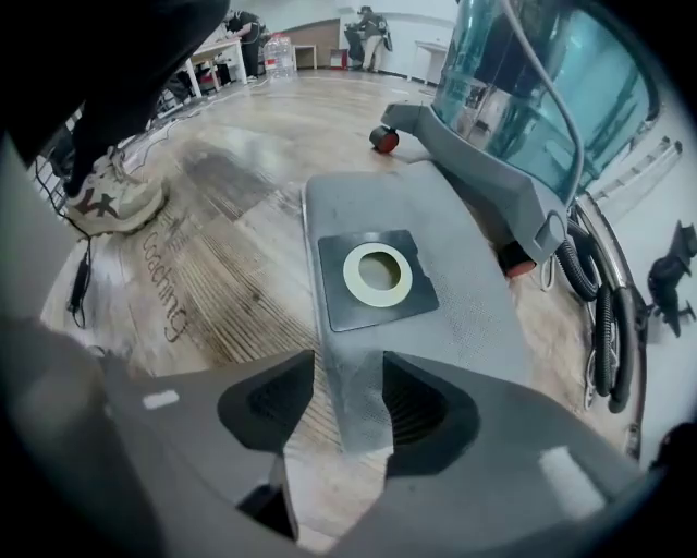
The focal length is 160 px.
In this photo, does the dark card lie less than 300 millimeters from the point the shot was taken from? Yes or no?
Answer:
Yes.
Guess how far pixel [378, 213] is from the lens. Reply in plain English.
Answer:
184 millimeters from the camera.
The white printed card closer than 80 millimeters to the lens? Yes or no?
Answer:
I can't spot any white printed card.
